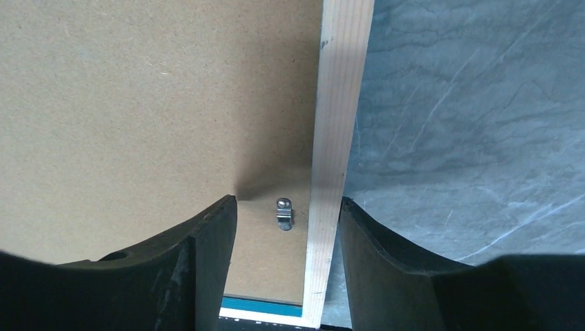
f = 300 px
The spot at x=450, y=224 sits 16.7cm from the camera.
The nearer to the camera, of the spot at x=559, y=134 and the spot at x=539, y=45, is the spot at x=539, y=45.
Relative to the camera, the spot at x=389, y=112 sits at a depth of 12.7cm.
The spot at x=454, y=152 appears at a camera distance of 13.6cm.
Out of the spot at x=312, y=183 and the spot at x=410, y=261, the one further from the camera is the spot at x=312, y=183.
